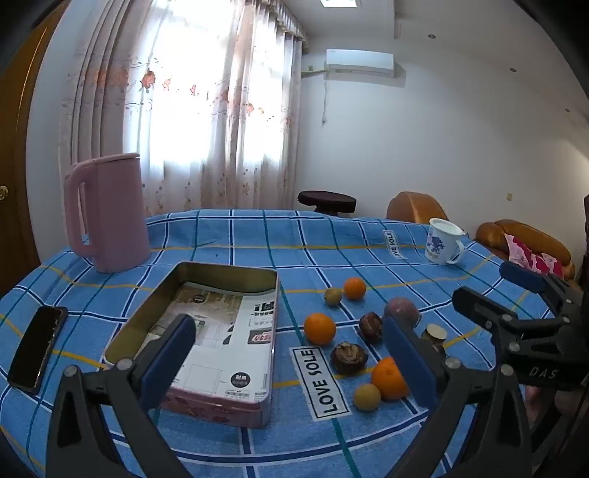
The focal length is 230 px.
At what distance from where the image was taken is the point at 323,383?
193 millimetres

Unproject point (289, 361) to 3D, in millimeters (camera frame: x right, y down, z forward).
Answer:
(2, 117, 219)

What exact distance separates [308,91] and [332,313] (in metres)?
2.813

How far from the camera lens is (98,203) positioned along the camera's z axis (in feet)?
0.915

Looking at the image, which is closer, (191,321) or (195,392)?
(191,321)

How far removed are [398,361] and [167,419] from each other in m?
0.187

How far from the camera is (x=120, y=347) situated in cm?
15.8

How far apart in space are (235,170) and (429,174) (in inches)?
82.96

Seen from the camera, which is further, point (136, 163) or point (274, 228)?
point (274, 228)

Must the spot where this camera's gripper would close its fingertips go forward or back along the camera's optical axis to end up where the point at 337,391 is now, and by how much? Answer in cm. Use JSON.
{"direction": "forward", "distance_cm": 5.4}

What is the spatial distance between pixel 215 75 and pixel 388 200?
7.147ft

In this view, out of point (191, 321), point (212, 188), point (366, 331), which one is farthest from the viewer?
point (212, 188)

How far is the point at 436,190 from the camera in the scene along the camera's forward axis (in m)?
2.137

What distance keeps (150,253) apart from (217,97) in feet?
4.139

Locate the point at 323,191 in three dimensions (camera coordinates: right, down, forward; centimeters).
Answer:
(41.5, -70.3, 252.6)

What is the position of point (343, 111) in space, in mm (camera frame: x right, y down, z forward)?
(652, -1641, 2211)

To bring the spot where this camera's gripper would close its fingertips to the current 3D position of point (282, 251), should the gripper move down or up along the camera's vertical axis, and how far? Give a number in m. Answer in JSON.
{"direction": "up", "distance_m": 0.035}

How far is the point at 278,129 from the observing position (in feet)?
6.728

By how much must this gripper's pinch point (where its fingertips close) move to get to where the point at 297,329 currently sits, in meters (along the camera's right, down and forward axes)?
(0.013, 0.061, 0.137)

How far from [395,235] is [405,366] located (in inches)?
20.59

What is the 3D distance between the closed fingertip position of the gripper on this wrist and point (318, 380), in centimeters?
11.8

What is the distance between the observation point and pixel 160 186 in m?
1.031

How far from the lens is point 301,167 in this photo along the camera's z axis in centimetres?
261.1

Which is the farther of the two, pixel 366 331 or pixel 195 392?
pixel 366 331

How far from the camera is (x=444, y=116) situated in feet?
5.841

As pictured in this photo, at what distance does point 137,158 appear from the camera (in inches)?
12.76

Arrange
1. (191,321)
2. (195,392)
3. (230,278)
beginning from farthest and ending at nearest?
1. (230,278)
2. (195,392)
3. (191,321)
